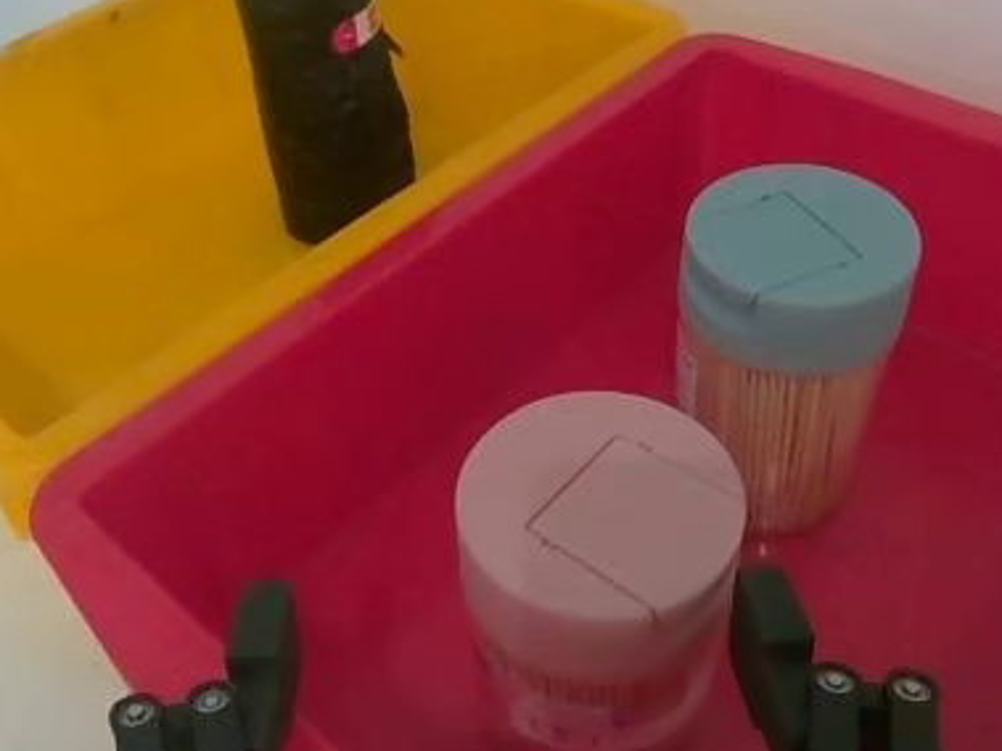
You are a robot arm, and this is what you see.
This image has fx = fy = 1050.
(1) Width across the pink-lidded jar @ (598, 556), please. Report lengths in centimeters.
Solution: About 4.6 cm, judging by the image.
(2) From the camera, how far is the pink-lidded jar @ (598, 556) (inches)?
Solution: I'd say 6.8 in.
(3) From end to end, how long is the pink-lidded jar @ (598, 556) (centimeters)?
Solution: Maybe 6.6 cm.
